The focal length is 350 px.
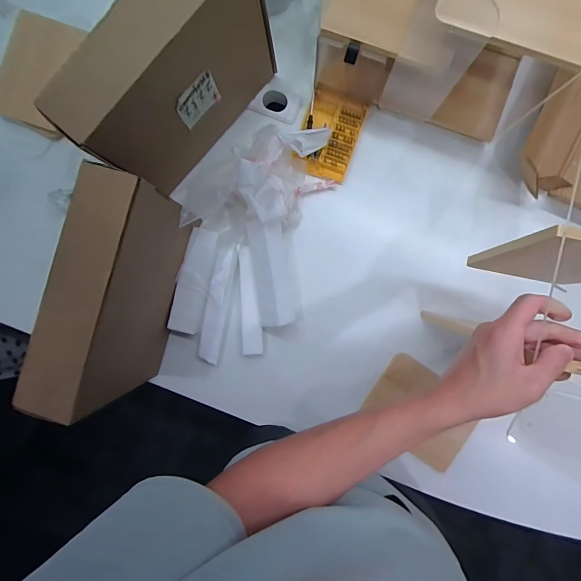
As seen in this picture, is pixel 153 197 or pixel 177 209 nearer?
pixel 153 197

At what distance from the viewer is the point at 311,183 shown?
0.681 m

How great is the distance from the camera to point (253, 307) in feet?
2.273

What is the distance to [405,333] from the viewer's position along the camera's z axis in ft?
2.339

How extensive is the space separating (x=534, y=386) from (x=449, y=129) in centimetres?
54.0

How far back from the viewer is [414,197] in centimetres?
69.0

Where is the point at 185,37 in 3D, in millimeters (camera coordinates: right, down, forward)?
(-139, -337, 471)

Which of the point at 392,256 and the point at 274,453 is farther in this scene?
the point at 392,256

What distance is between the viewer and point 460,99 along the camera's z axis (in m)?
0.665

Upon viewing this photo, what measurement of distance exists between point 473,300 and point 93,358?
659mm

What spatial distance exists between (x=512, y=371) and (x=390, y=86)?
568 millimetres

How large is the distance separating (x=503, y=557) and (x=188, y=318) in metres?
1.545

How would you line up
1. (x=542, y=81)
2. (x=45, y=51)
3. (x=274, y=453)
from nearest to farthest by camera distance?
(x=274, y=453)
(x=45, y=51)
(x=542, y=81)

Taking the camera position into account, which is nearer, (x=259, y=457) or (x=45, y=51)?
(x=259, y=457)

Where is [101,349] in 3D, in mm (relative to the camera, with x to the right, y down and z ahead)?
(-244, 76, 459)

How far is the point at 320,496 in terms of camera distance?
33.9 centimetres

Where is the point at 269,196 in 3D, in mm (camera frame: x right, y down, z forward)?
(-37, -165, 622)

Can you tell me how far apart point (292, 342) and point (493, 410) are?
42.7 centimetres

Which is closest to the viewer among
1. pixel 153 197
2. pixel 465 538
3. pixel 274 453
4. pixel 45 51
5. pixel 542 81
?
pixel 274 453

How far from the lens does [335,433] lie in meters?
0.353

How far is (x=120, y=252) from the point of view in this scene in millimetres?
435

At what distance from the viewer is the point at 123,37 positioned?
1.546ft

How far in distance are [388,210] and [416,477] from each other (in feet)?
1.740
